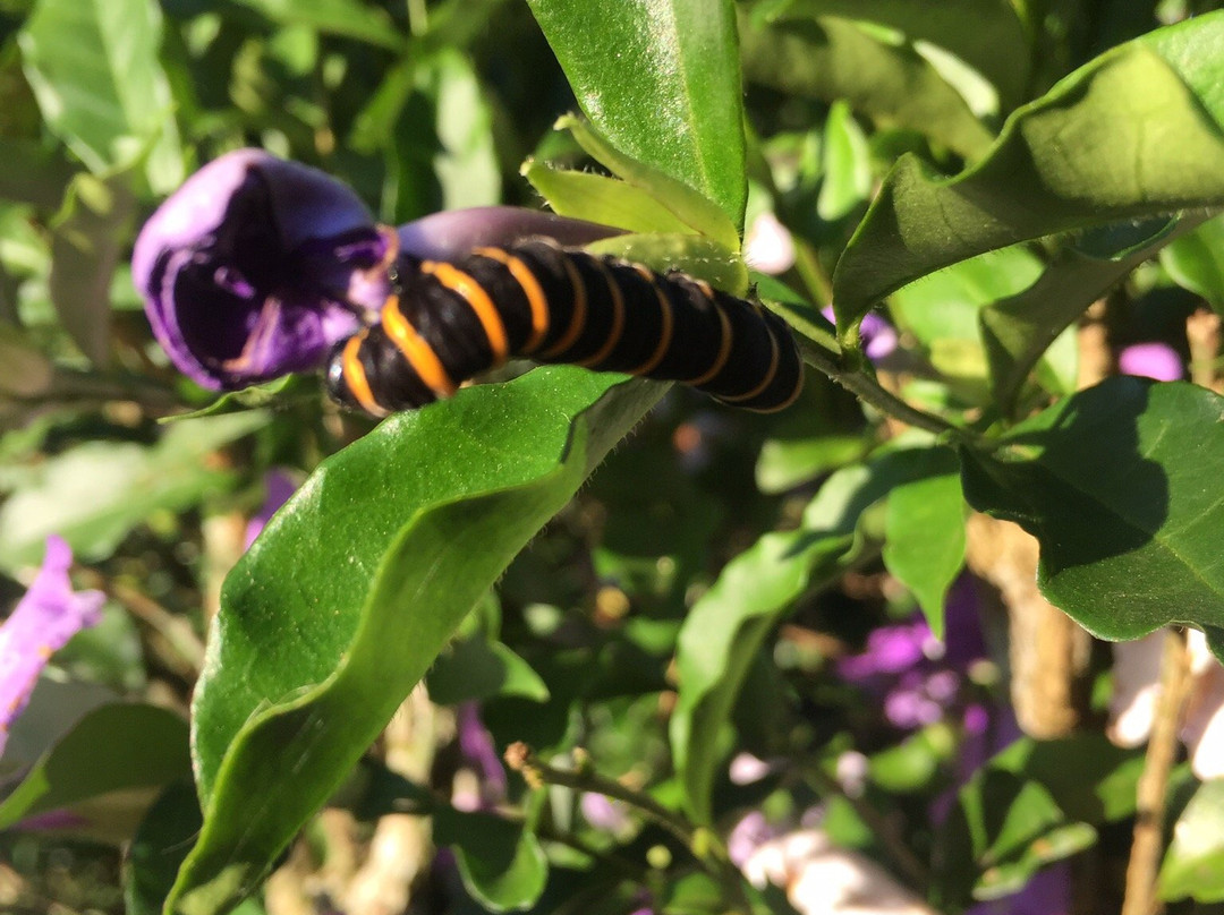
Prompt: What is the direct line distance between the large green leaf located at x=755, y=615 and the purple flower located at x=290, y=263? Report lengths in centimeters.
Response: Roughly 5.6cm

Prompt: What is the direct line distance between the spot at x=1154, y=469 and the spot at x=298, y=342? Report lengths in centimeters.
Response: Roughly 7.6cm

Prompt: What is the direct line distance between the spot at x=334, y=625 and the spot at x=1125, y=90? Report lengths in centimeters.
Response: Roughly 6.9cm

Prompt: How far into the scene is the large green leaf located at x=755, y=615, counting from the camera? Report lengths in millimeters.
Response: Roughly 166mm

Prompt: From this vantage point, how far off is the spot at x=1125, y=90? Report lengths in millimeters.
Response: Roughly 114mm

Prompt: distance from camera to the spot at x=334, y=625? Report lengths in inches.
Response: Roughly 5.1in

